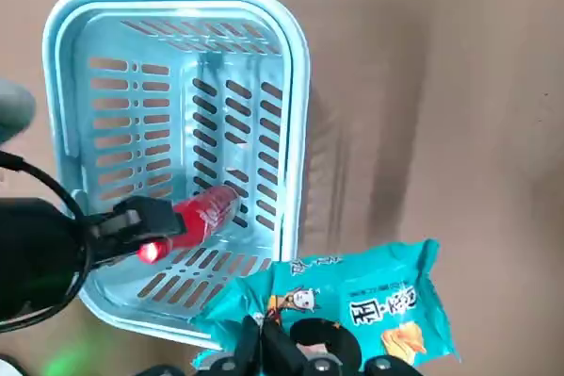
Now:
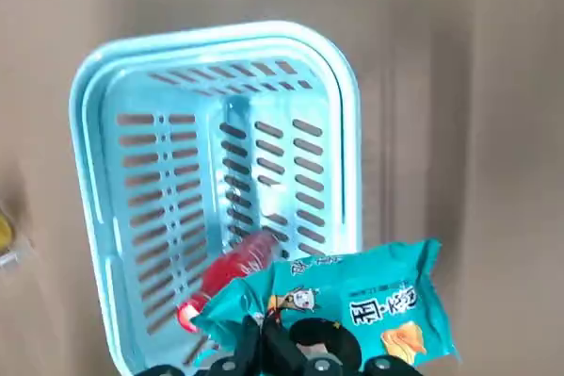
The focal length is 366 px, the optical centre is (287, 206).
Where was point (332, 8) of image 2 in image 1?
out of view
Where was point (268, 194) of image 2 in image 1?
[233, 151]
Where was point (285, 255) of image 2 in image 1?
[243, 210]
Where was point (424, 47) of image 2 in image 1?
[388, 28]
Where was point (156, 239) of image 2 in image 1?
[122, 181]
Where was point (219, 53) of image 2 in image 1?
[190, 9]
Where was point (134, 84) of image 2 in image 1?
[108, 29]
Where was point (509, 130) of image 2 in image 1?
[454, 115]
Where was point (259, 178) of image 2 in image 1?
[226, 135]
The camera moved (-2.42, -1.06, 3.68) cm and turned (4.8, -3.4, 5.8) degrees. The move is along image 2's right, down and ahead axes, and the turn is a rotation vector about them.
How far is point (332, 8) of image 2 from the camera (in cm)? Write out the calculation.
Match in image 1: out of view, so can't triangulate
Depth by eye ≈ 39.6 cm
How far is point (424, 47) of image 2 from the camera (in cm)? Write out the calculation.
Match in image 1: (388, 28)
Lens distortion: small
With the camera's turn undone = (388, 28) rotated by (-4.8, 3.4, -5.8) degrees = (391, 52)
Disparity in x = 391 - 424 = -33 px
Pixels from centre = 391 - 287 = 104 px
Depth = (focal length * move right - pixels from centre * move ahead) / disparity = (366 * (-2.42) - 104 * 3.68) / (-33) = (-885.72 - 382.72) / (-33) = -1268.44 / (-33) = 38.4 cm
